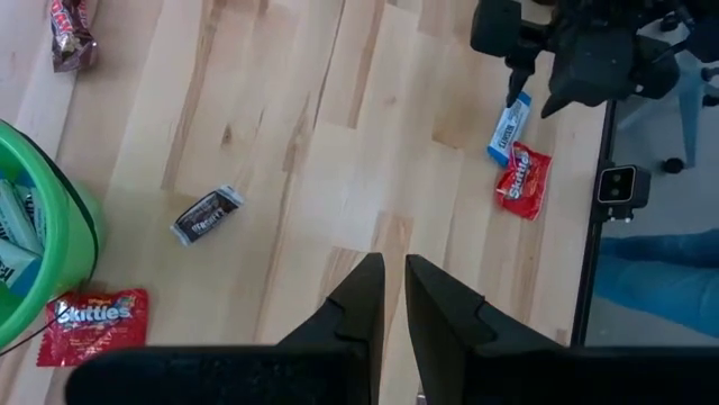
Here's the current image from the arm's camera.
Measured from the camera, pixel <291, 172> is 38.0cm away.
In this image, pixel <677, 89> is behind pixel <191, 224> by roughly 110.3cm.
Looking through the camera, pixel <520, 152> is about 42.5cm away.
Seen from the camera, pixel <451, 236> lies at a depth of 41.6cm.
Pixel <557, 196> lies at roughly 45.0cm from the camera.
The camera depth at pixel <56, 36> is 32.0cm.
